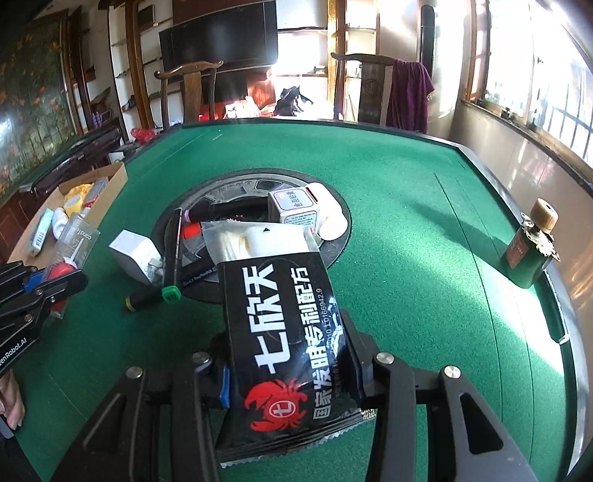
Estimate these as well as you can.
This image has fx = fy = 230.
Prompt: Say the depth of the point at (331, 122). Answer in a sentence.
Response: In this image, the depth of the point at (331, 122) is roughly 53.4 centimetres.

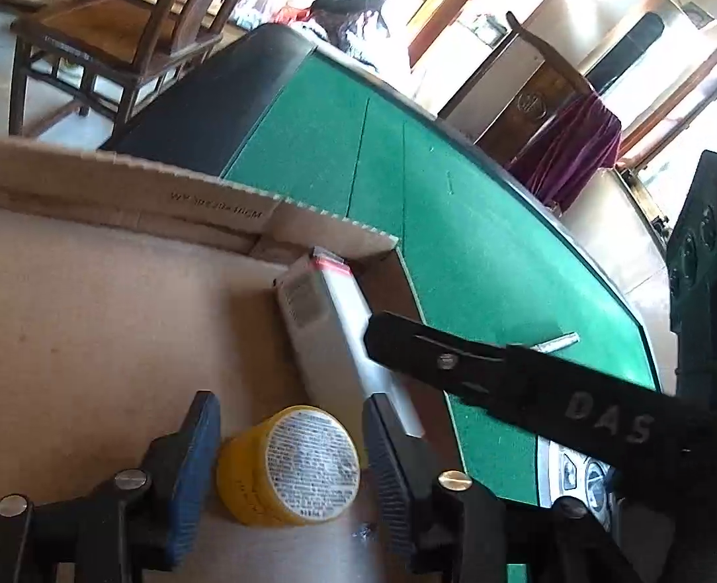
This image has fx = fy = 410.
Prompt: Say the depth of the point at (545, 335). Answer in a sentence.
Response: In this image, the depth of the point at (545, 335) is roughly 37.8 centimetres.

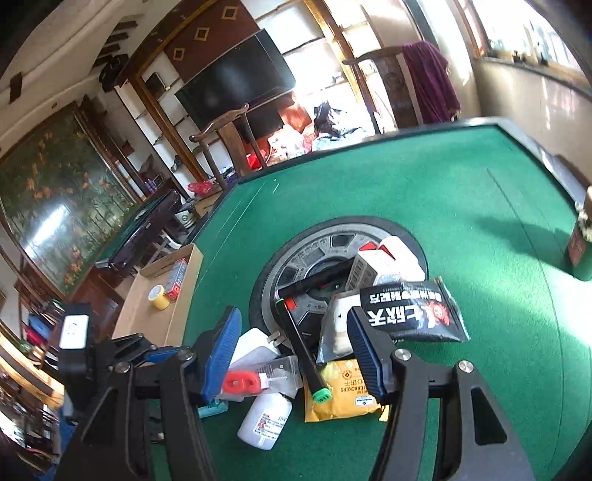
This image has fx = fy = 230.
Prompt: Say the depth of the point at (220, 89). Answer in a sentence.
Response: In this image, the depth of the point at (220, 89) is roughly 176.7 centimetres.

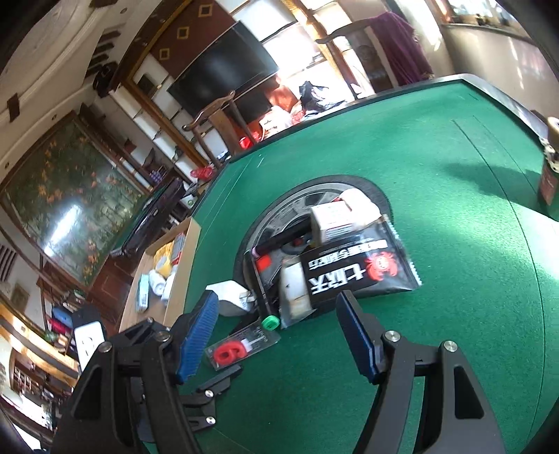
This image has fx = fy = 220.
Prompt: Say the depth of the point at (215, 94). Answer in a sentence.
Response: In this image, the depth of the point at (215, 94) is roughly 190.6 centimetres.

